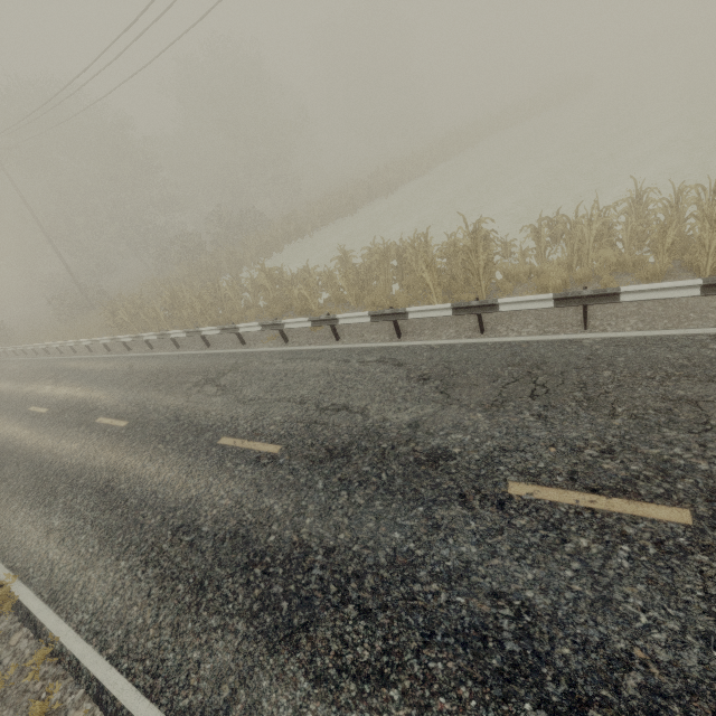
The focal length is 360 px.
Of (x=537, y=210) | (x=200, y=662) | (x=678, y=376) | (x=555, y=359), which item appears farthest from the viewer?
(x=537, y=210)

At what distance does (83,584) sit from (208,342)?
884cm

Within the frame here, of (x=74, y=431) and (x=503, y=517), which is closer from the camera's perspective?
(x=503, y=517)

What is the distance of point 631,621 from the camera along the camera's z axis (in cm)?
323

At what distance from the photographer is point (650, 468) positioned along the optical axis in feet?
13.9

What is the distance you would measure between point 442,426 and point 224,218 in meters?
29.6

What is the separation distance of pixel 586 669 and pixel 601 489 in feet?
6.05

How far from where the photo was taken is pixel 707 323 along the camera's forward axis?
608 cm

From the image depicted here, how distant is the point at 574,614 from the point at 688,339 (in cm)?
489

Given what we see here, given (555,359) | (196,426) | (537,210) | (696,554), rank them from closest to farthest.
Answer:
(696,554) < (555,359) < (196,426) < (537,210)

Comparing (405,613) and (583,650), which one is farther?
(405,613)

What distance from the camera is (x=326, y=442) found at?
21.5 ft

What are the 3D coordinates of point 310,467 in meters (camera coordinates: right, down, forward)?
(-0.82, 1.88, 6.17)

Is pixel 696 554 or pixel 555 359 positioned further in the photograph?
pixel 555 359

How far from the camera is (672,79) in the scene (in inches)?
1141

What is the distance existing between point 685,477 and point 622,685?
2.30 m

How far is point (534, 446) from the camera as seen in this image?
5012 millimetres

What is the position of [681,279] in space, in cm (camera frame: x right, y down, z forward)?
(666, -162, 736)

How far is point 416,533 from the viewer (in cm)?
457

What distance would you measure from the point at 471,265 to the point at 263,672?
862cm

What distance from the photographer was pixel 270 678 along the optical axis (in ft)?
12.7
